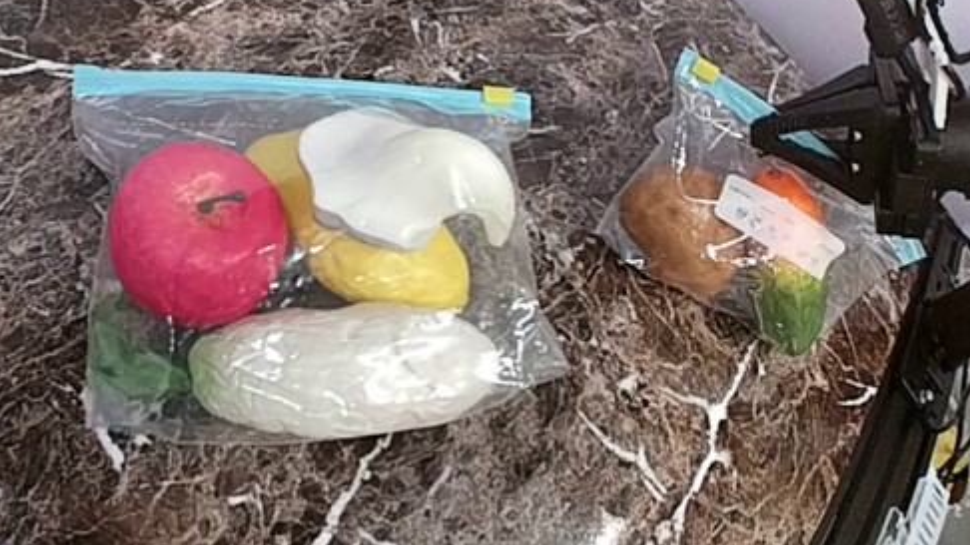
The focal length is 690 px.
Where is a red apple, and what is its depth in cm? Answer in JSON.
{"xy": [198, 238], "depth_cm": 25.1}
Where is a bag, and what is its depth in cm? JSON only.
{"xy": [314, 274], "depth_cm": 29.8}
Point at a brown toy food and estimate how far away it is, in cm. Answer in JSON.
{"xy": [691, 248], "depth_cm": 36.1}
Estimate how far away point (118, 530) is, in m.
0.251
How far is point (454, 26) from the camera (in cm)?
44.7
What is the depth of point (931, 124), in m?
0.264
